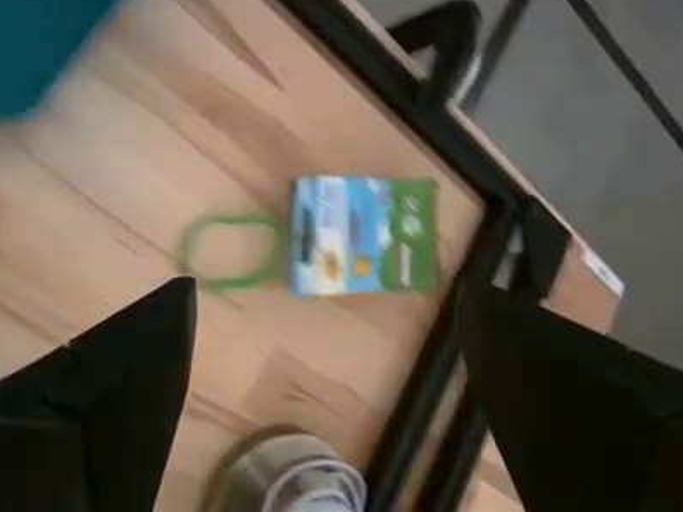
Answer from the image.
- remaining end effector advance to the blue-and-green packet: 239 mm
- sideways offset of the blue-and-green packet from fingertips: right: 48 mm
